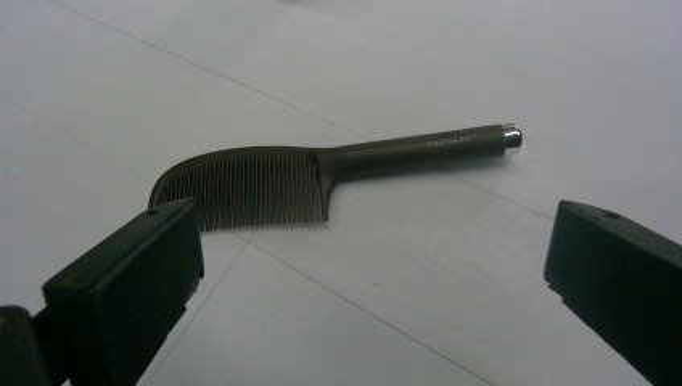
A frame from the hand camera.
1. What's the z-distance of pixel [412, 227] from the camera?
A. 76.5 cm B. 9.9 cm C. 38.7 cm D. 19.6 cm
D.
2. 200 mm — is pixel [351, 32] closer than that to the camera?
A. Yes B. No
B.
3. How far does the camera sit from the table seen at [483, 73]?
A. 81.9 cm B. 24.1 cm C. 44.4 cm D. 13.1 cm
B.
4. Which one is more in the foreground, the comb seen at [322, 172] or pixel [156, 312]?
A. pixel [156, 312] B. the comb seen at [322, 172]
A.
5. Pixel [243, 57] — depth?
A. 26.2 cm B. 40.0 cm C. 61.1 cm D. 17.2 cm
A.
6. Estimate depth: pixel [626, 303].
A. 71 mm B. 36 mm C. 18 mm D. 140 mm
A.
